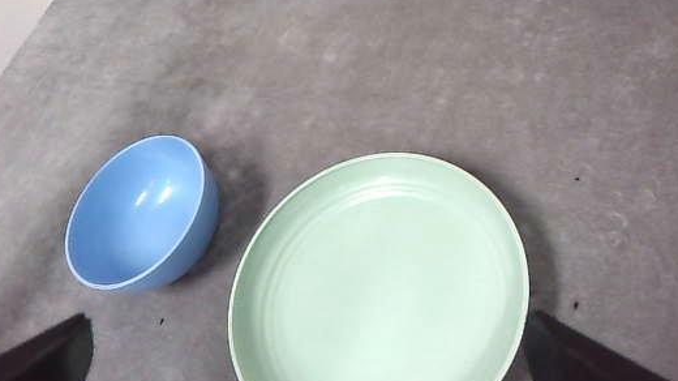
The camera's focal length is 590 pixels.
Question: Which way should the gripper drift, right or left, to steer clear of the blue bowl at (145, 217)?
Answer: Right

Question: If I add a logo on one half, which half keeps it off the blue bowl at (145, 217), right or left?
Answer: Right

